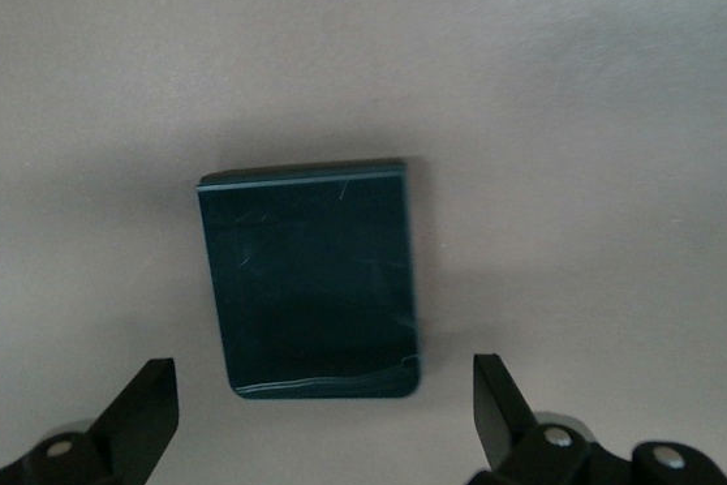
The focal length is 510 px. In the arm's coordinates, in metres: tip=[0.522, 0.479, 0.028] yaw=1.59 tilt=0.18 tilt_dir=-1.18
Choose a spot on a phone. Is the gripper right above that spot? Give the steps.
Phone: pixel (310, 282)
Where the gripper would land: (333, 347)
Gap right in the image ≈ -0.007 m
Gap up in the image ≈ 0.024 m
Image right, in the arm's axes = (cos(yaw), sin(yaw)) = (cos(1.59), sin(1.59)) = (-0.019, 1.000)
Image up, in the arm's axes = (-sin(yaw), cos(yaw)) = (-1.000, -0.019)
Move = gap right · image right + gap up · image up = -0.007 · (-0.019, 1.000) + 0.024 · (-1.000, -0.019) = (-0.024, -0.007) m
Target = tip + move = (0.522, 0.479) + (-0.024, -0.007) = (0.498, 0.472) m
Length of the move = √((-0.024)² + (-0.007)²) = 0.025 m
Lined up (within 0.02 m)? 0.025 ≥ 0.02, so no
